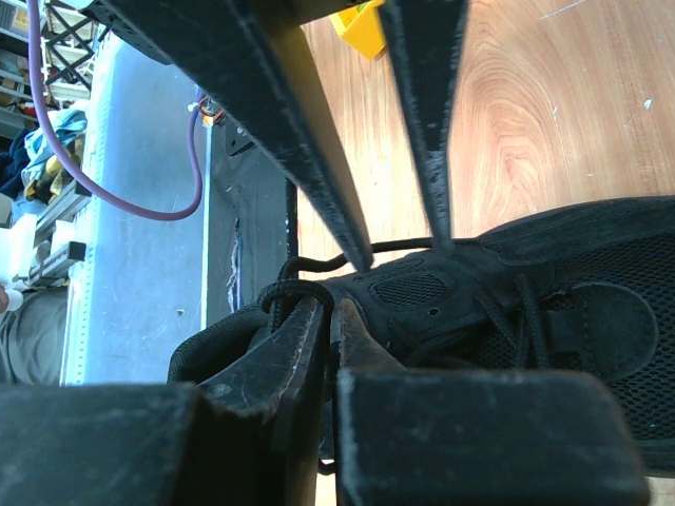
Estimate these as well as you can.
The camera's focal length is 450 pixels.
how far is the surface at (333, 246) from the surface at (518, 183) in real life
(in cm)
=> 13.6
How far is it from the surface at (390, 32) over to the surface at (34, 135) in cm?
=> 124.2
The surface at (333, 246): less than 20 cm from camera? (yes/no)
=> no
Which is closer to the camera if you compare the surface at (611, 238) and the surface at (518, 183)?
=> surface at (611, 238)
what is distance of the surface at (369, 133) to the camera
(in cm)
=> 31.3
The surface at (34, 135) vs the surface at (151, 23), which is nearer the lens?
=> surface at (151, 23)
What depth would a depth sensor at the camera report for the surface at (390, 32) in cm?
=> 8.5
